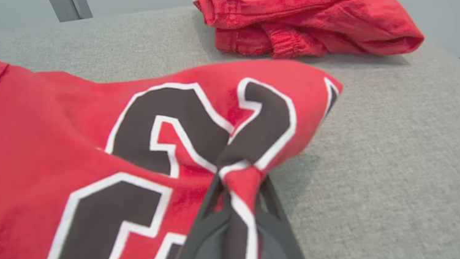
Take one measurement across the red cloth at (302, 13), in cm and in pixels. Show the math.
Real span ≈ 14.7 cm
Edge pixels: (200, 10), (409, 17)
Span in pixels = √((409 - 200)² + (17 - 10)²) = 209 px
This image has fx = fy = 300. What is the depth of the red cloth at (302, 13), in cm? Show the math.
Distance from the camera = focal length × real span / span in pixels = 300 × 14.7 / 209 = 21.1 cm
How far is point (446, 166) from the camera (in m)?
0.162
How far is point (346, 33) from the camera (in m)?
0.208
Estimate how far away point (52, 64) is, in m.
0.233
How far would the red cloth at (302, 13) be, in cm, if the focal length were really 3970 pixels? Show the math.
Distance from the camera = focal length × real span / span in pixels = 3970 × 14.7 / 209 = 279.2 cm
